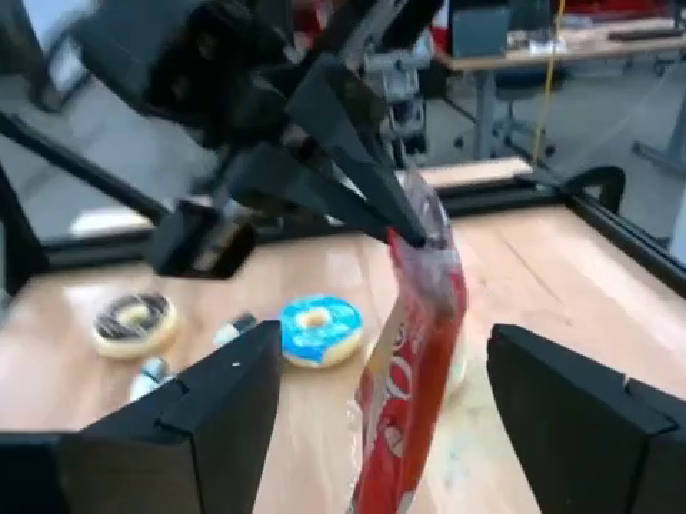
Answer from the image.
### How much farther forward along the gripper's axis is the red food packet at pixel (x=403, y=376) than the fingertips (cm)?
approx. 3.5 centimetres

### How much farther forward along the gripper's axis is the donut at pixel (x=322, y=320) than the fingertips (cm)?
approx. 29.0 centimetres

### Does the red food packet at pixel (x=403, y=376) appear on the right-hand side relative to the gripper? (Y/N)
Y

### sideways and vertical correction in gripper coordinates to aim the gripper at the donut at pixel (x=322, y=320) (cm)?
left 2.7 centimetres; down 14.9 centimetres

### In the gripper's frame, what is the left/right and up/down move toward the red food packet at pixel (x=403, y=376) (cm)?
right 1.1 centimetres; down 3.5 centimetres

